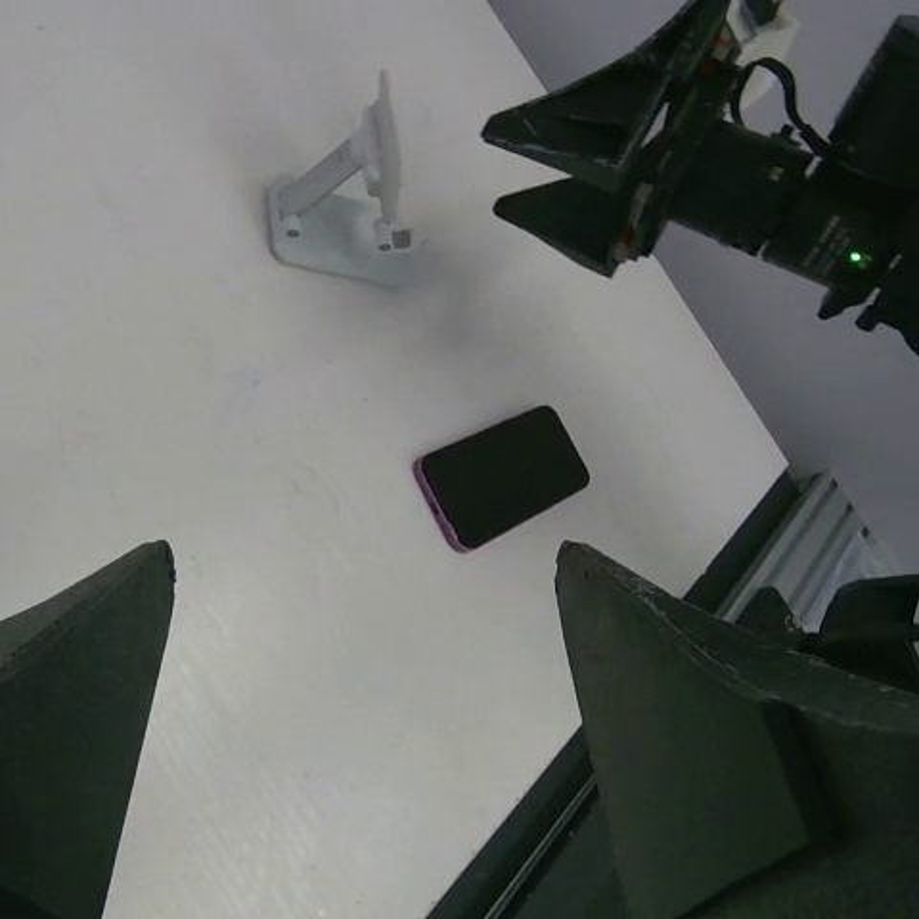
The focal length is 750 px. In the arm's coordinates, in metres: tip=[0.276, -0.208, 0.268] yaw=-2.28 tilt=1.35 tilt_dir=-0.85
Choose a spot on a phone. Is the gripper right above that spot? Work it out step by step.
Phone: pixel (489, 483)
Spot straight below the gripper: (86, 704)
Error right in the image: about 0.241 m
Error up in the image: about 0.162 m
Image right, in the arm's axes = (cos(yaw), sin(yaw)) = (cos(-2.28), sin(-2.28)) = (-0.651, -0.759)
Image up, in the arm's axes = (-sin(yaw), cos(yaw)) = (0.759, -0.651)
Move = error right * image right + error up * image up = 0.241 * (-0.651, -0.759) + 0.162 * (0.759, -0.651) = (-0.034, -0.288) m
Target = tip + move = (0.276, -0.208) + (-0.034, -0.288) = (0.242, -0.496) m
Length of the move = sqrt((-0.034)^2 + (-0.288)^2) = 0.290 m
Lined up (within 0.02 m)? 0.290 >= 0.02, so no
